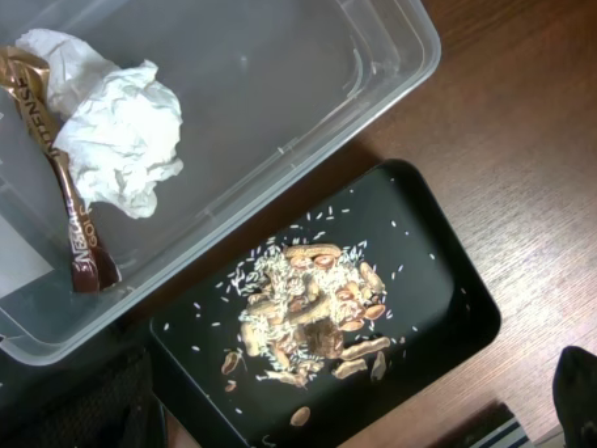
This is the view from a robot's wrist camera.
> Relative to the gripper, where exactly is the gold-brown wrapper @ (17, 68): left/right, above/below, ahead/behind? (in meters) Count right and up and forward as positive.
(-0.215, 0.042, 0.210)
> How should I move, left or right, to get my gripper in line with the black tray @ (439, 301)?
right
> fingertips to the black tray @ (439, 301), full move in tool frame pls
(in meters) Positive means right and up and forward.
(0.082, -0.172, 0.256)
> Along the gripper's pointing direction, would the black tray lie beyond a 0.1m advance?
Yes.
